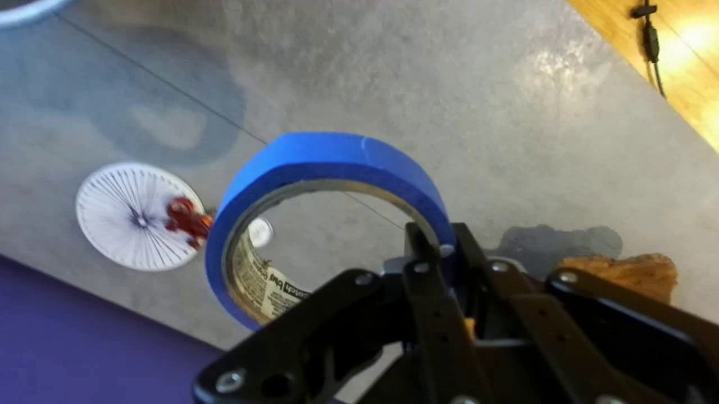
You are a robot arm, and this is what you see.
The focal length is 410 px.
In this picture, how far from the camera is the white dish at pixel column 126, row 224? Estimated at 14.4 in.
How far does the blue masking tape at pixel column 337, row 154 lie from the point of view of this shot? Maybe 5.2 in.
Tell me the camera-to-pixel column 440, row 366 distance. Somewhere near 3.1 in.
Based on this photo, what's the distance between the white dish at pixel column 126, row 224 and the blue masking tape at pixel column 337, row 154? My estimate is 12.2 in.
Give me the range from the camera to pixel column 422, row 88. Around 12.9 in.
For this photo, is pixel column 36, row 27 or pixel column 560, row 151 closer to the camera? The nearer one is pixel column 36, row 27.
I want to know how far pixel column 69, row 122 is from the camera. Depth: 12.8 in.
